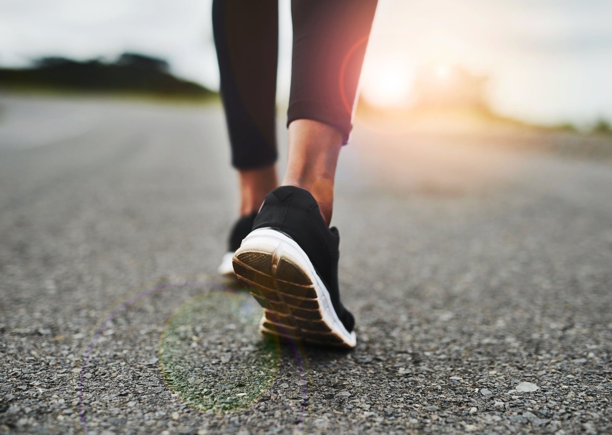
Q1. The white midsole at (304, 262) is how far from the camera in mm?
A1. ~733 mm

